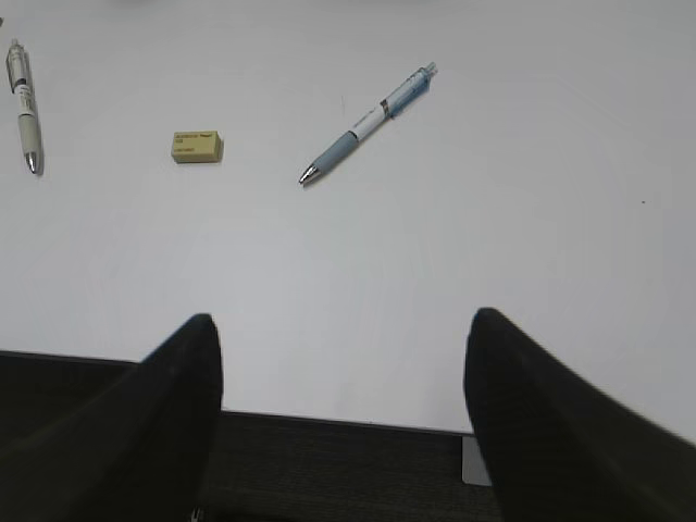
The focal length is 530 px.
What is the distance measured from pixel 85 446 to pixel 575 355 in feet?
0.980

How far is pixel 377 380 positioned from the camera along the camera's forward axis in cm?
31.5

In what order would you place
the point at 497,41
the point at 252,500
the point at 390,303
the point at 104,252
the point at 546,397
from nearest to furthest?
1. the point at 546,397
2. the point at 390,303
3. the point at 104,252
4. the point at 497,41
5. the point at 252,500

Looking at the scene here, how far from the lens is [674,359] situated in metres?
0.311

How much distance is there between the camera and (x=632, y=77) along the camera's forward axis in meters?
0.404

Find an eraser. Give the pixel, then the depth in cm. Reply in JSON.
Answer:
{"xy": [198, 147], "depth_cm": 38.6}

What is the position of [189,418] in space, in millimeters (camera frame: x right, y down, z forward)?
(-30, 33, 100)

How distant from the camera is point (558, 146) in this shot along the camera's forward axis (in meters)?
0.381

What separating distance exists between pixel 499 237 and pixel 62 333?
0.287 m

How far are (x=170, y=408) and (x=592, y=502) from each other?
0.065m

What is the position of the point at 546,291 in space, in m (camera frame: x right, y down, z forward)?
(0.122, 0.031, 0.333)

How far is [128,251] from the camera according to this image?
1.192ft

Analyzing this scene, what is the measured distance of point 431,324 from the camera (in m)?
0.328

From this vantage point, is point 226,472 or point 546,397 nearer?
point 546,397

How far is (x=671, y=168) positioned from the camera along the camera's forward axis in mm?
368

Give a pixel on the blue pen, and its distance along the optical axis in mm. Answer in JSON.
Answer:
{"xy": [370, 122], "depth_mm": 390}

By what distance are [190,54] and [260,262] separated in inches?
7.96

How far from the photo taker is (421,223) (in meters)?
0.359
